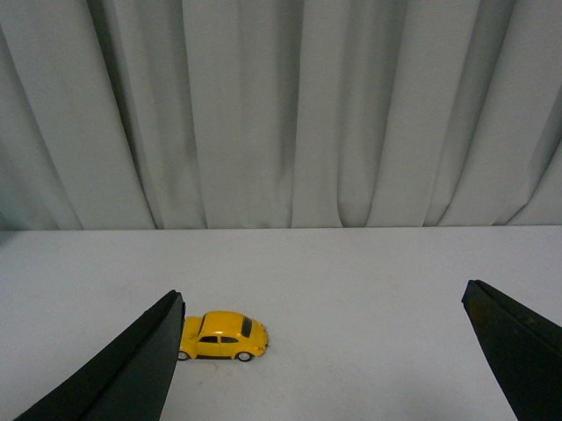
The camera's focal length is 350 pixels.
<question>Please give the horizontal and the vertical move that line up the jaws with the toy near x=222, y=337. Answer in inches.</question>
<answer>3 in to the left, 9 in down</answer>
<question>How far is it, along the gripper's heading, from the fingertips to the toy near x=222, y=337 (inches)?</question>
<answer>7 in</answer>
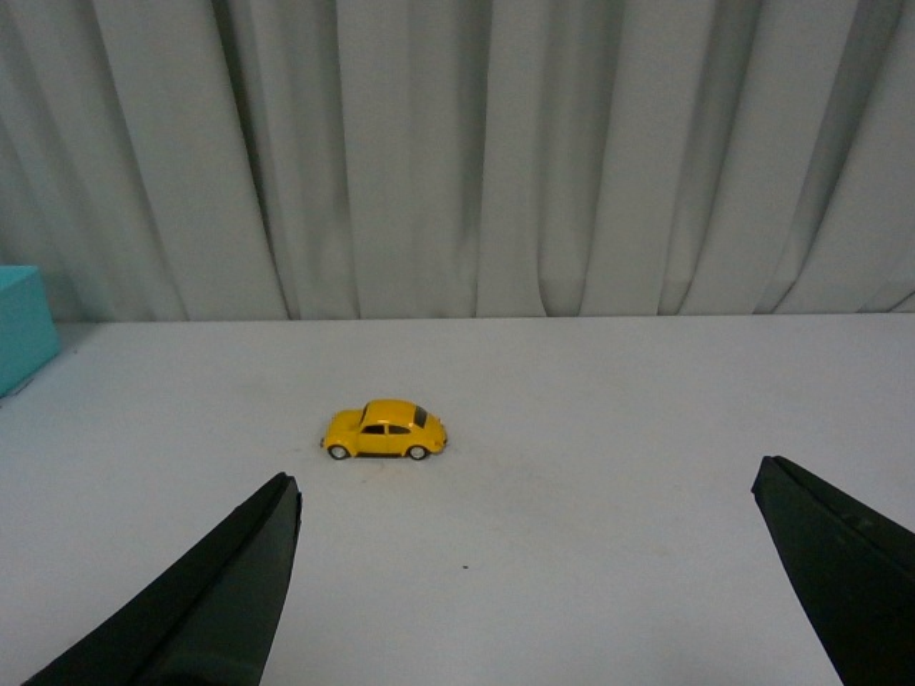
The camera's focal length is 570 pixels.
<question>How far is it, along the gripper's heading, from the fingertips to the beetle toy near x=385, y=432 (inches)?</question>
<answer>11 in</answer>
